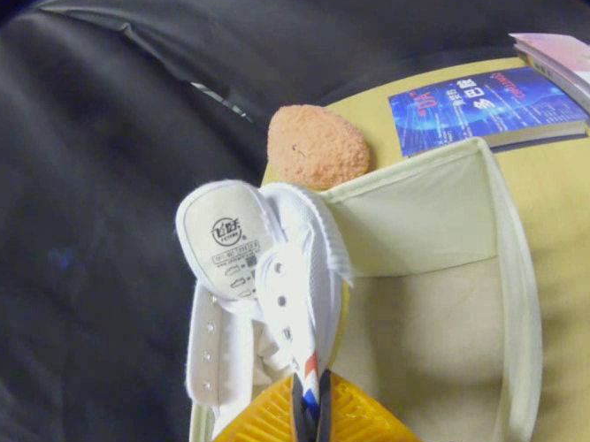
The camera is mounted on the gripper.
Work out how far the spot at pixel x=539, y=216 is from the camera's viewpoint. Answer in a sentence. -> The distance between the lens and the spot at pixel x=539, y=216 is 22cm.
the depth at the spot at pixel x=172, y=250? Answer in a sentence. -> The distance from the camera to the spot at pixel x=172, y=250 comes out to 53cm.
Figure out whether the spot at pixel x=486, y=207 or the spot at pixel x=394, y=159 is nearer the camera. Answer in a sentence. -> Weighing the spot at pixel x=394, y=159 against the spot at pixel x=486, y=207 for camera distance, the nearer is the spot at pixel x=486, y=207.
Has the spot at pixel x=368, y=294 got more than 13cm of space between it and the camera? -> yes
How far is the spot at pixel x=368, y=294 from the spot at pixel x=539, y=216? Answer in a sentence. -> A straight line from the spot at pixel x=368, y=294 to the spot at pixel x=539, y=216 would be 21cm long.
